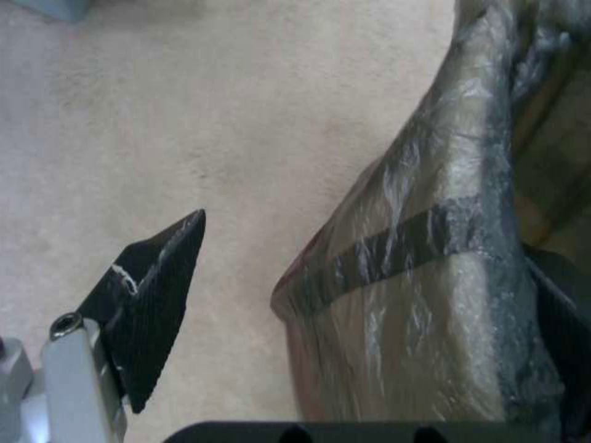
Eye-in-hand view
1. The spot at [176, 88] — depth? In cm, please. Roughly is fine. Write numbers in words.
Thirty-three centimetres
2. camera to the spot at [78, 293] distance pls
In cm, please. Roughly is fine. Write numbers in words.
Twenty-seven centimetres
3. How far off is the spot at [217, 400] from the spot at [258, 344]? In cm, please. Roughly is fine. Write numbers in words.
Five centimetres
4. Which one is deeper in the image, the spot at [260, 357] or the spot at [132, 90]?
The spot at [132, 90]
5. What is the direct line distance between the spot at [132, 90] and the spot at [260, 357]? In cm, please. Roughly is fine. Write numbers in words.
Twenty-five centimetres
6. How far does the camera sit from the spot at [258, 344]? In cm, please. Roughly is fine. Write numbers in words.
Twenty-eight centimetres
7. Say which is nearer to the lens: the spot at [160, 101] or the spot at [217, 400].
The spot at [217, 400]
